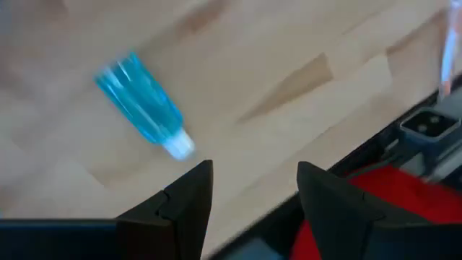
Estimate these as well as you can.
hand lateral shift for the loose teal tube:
Left 85mm
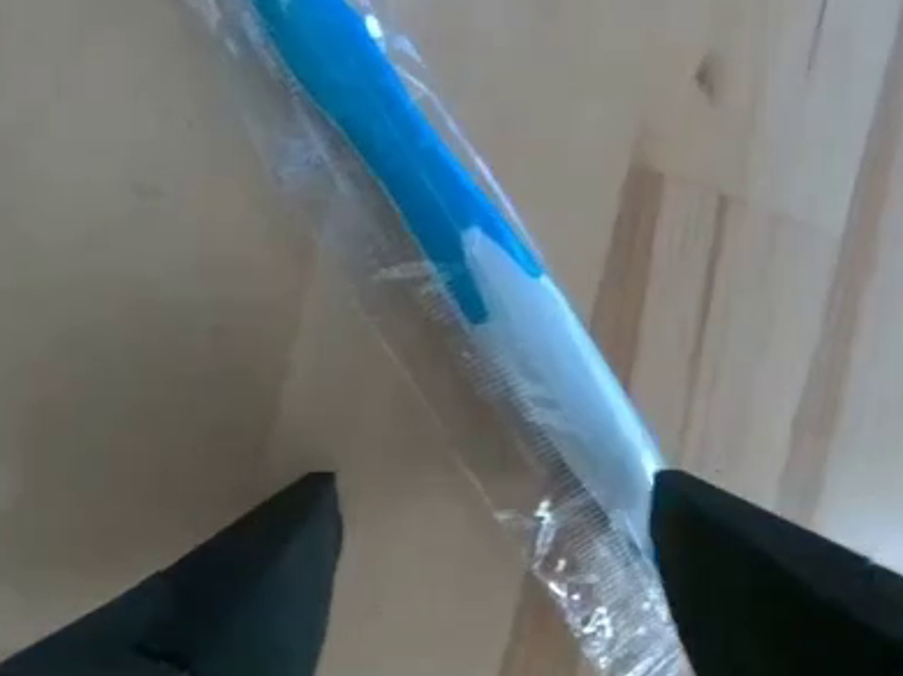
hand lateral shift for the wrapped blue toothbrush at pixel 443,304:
Left 9mm
